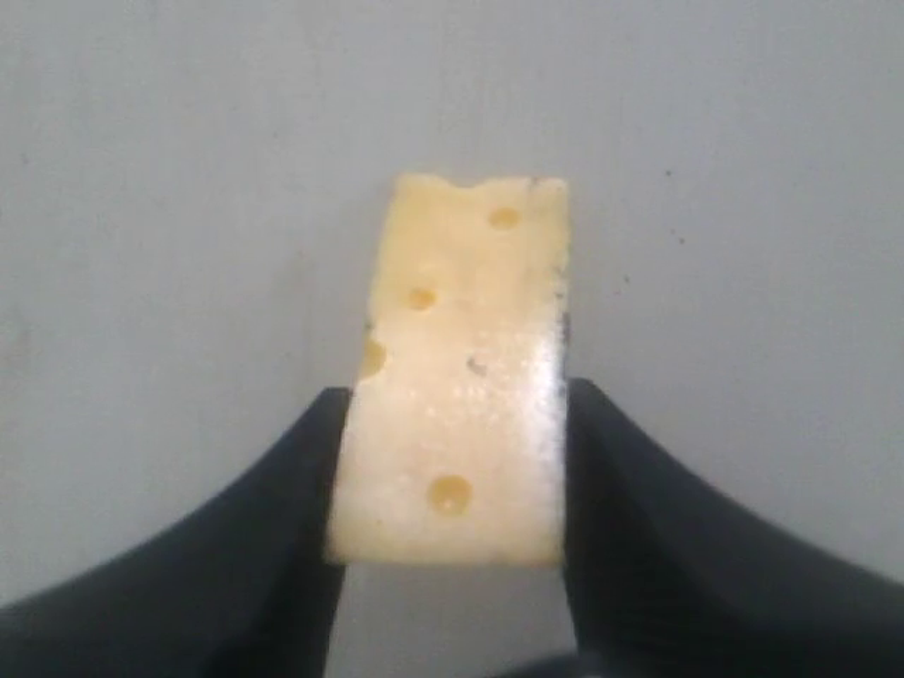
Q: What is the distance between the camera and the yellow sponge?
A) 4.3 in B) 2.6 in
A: A
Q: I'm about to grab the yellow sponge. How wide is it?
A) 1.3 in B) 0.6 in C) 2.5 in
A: A
